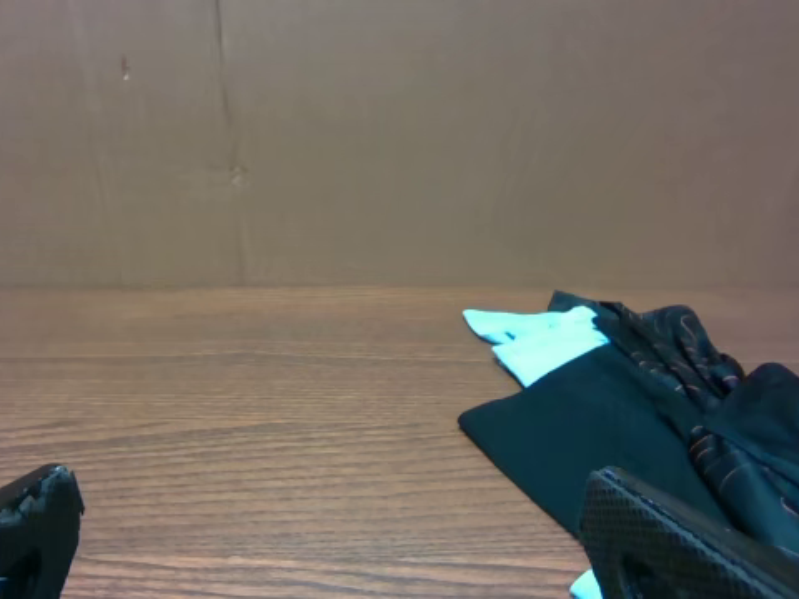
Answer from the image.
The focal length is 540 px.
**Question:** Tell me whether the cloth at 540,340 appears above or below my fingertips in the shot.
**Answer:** The cloth at 540,340 appears above the fingertips in the shot.

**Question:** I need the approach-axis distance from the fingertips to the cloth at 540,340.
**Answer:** About 35.1 cm, forward only.

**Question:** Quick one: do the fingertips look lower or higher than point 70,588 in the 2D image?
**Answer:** In the 2D image, the fingertips appear higher than point 70,588.

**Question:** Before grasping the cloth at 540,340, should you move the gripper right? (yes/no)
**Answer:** Yes

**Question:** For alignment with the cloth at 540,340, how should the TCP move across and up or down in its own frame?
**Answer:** It's 18.5 cm to the right and 16.4 cm down in the gripper's frame.

